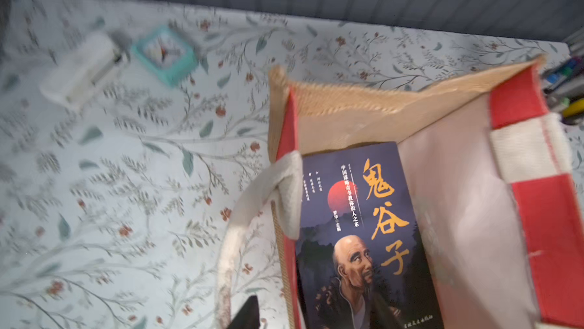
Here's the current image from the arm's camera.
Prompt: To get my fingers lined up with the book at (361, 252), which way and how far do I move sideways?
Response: right by 5.0 centimeters

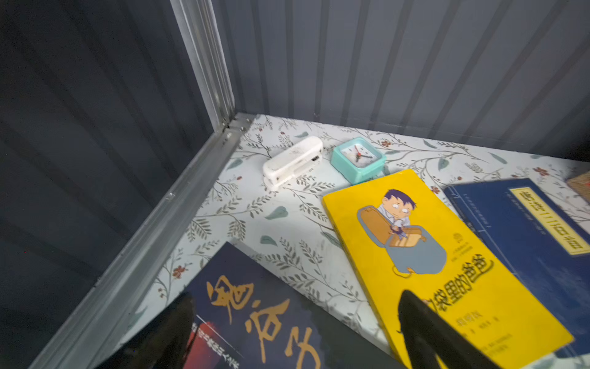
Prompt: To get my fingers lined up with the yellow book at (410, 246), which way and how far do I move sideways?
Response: right by 13.4 centimeters

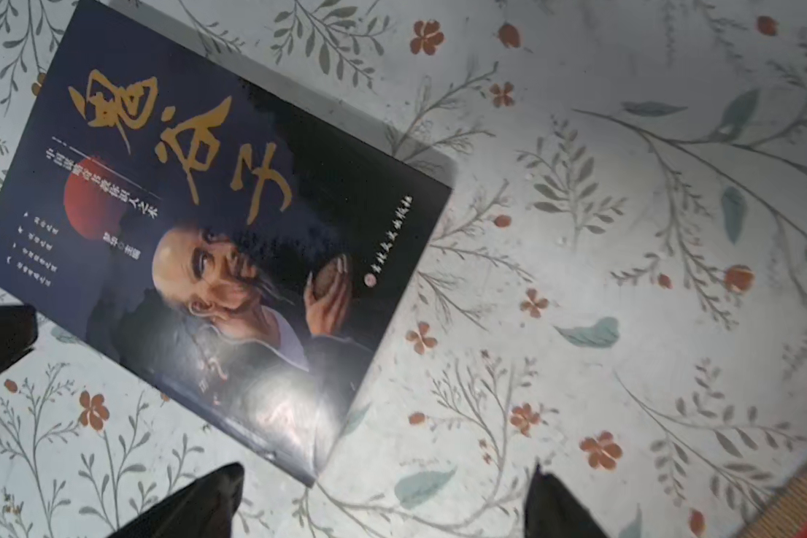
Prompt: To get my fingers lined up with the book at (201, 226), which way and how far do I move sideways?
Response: left by 9.4 centimeters

